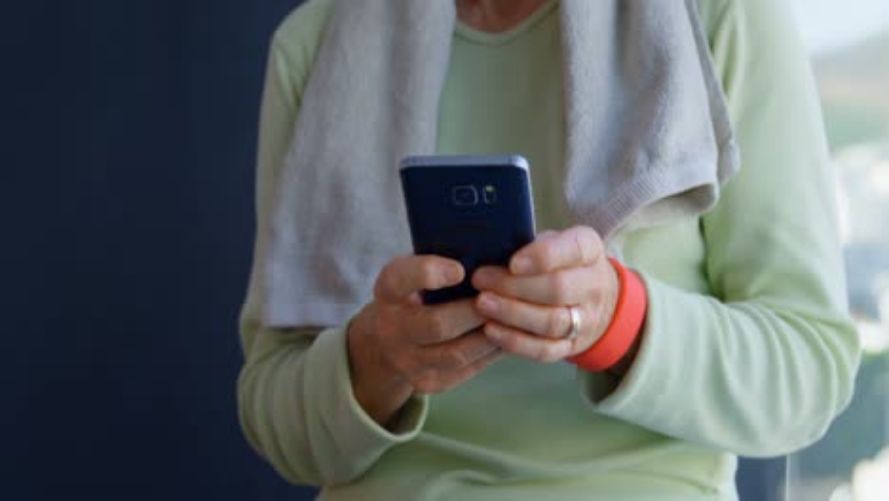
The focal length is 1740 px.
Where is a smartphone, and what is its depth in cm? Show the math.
Pixel: (468, 211)
Endpoints: (466, 156), (470, 296)
Size in pixels = sqrt((470 - 466)^2 + (296 - 156)^2) = 140 px
Physical size ≈ 7.9 cm
Depth = focal length * physical size / size in pixels = 1740 * 7.9 / 140 = 98.2 cm
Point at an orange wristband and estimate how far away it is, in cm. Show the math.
Pixel: (618, 325)
Endpoints: (595, 371), (639, 278)
Size in pixels = sqrt((639 - 595)^2 + (371 - 278)^2) = 103 px
Physical size ≈ 6.2 cm
Depth = focal length * physical size / size in pixels = 1740 * 6.2 / 103 = 104.7 cm
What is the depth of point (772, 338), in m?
1.10
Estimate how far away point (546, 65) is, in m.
1.20
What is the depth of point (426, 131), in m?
1.20
